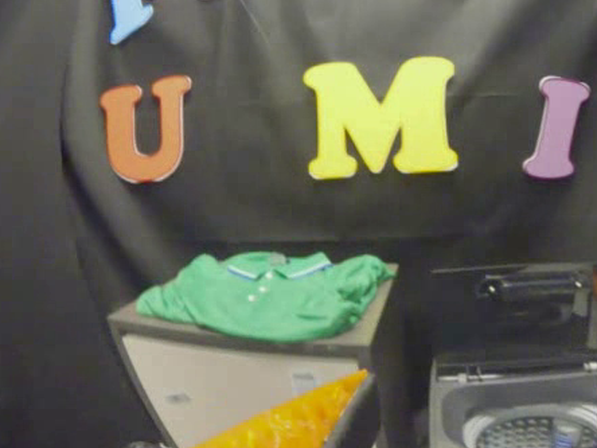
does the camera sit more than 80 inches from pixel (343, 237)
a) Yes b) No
b)
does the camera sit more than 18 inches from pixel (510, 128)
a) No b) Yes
b)
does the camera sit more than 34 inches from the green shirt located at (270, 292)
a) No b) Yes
a)
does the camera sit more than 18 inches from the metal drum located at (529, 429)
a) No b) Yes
b)
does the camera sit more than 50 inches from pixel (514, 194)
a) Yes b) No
b)
